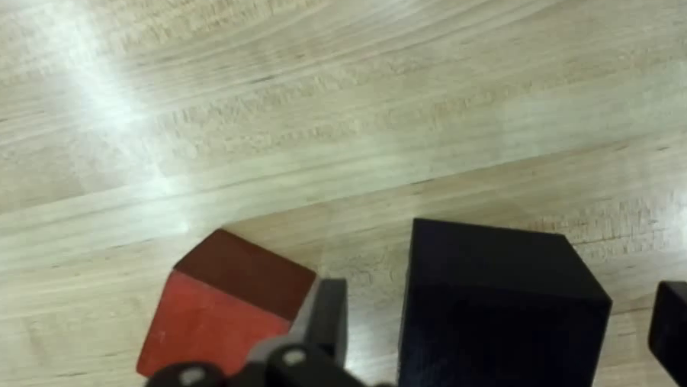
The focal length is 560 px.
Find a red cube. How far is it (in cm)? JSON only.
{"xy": [210, 318], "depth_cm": 21.4}
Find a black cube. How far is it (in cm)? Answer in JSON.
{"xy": [502, 334], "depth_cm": 18.5}
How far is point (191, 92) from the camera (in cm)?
23.6
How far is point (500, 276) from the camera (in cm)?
19.0
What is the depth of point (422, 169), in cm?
23.9
